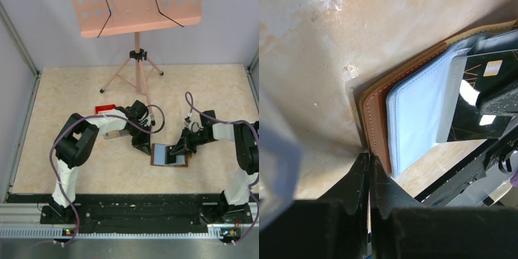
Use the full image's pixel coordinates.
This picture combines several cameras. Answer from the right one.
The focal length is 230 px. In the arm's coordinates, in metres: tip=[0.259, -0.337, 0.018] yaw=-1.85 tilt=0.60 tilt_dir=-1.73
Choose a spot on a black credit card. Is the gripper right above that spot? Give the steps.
Black credit card: at (486, 89)
Going straight down, the gripper lands at: (364, 155)
Offset right in the image ≈ 0.081 m
Offset up in the image ≈ 0.032 m
Image right, in the arm's axes = (cos(yaw), sin(yaw)) = (cos(-1.85), sin(-1.85)) = (-0.276, -0.961)
Image up, in the arm's axes = (-sin(yaw), cos(yaw)) = (0.961, -0.276)
Move = offset right * image right + offset up * image up = 0.081 * (-0.276, -0.961) + 0.032 * (0.961, -0.276) = (0.008, -0.087) m
Goal = tip + move = (0.259, -0.337) + (0.008, -0.087) = (0.267, -0.424) m
Distance to move = sqrt(0.008^2 + (-0.087)^2) = 0.087 m
Lined up (within 0.02 m)? 0.087 >= 0.02, so no
